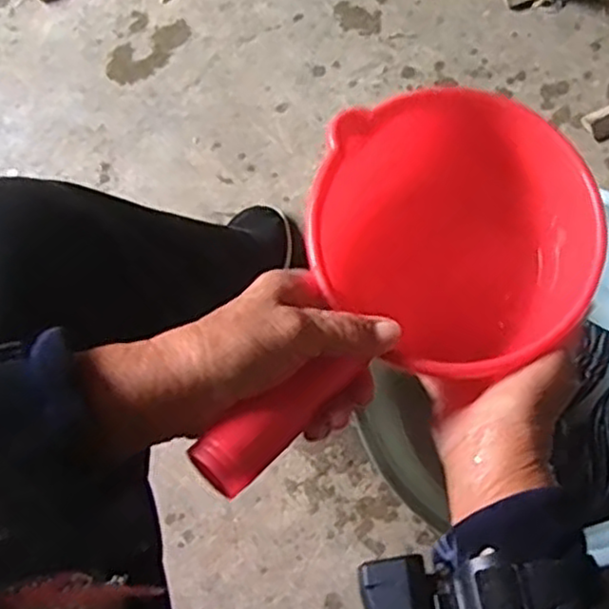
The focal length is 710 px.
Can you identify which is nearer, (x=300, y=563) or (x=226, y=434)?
(x=226, y=434)

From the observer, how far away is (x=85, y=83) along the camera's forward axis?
3.595ft

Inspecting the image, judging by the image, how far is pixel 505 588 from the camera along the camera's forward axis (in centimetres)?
30.9

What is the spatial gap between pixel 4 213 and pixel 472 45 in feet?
2.449

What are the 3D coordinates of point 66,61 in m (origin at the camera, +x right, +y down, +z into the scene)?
(-0.360, -0.372, 1.126)

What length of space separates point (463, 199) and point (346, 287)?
0.100m

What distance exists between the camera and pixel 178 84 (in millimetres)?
1068

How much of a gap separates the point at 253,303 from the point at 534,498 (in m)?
0.167

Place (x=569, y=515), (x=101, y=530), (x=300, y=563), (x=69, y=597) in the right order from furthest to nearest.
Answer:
(x=300, y=563)
(x=101, y=530)
(x=69, y=597)
(x=569, y=515)

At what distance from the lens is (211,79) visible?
41.49 inches

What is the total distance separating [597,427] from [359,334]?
0.456 metres

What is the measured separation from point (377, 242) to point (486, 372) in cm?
14.2

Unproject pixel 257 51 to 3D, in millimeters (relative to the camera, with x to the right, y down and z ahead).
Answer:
(-65, -371, 1054)

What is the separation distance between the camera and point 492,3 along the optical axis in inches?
40.21

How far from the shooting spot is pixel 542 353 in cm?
37.9

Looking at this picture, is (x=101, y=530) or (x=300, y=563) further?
(x=300, y=563)

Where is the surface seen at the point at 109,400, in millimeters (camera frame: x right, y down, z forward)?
(-87, 44, 333)

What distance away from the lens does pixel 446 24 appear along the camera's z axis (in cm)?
102.0

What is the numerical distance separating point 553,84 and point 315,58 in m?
0.339

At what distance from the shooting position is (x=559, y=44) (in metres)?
0.978

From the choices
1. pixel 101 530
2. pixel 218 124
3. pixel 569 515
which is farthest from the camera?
pixel 218 124

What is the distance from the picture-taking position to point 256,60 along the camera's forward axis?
1.046m

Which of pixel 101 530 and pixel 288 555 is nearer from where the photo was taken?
pixel 101 530
